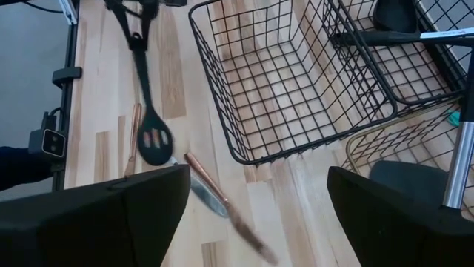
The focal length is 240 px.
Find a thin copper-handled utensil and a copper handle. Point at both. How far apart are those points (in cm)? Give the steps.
Thin copper-handled utensil: pixel (259, 245), depth ~ 37.0 cm
Copper handle: pixel (218, 191), depth ~ 40.3 cm
Gap in the image plane ~ 10.1 cm
Depth gap = 40.3 - 37.0 = 3.3 cm
Total distance = sqrt(gap in the image plane**2 + depth gap**2) = sqrt(10.1**2 + 3.3**2) = 10.6 cm
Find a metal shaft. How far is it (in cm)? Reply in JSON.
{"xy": [461, 175], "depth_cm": 30.3}
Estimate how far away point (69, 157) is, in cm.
44.0
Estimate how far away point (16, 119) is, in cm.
141.2
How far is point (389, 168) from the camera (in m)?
0.397
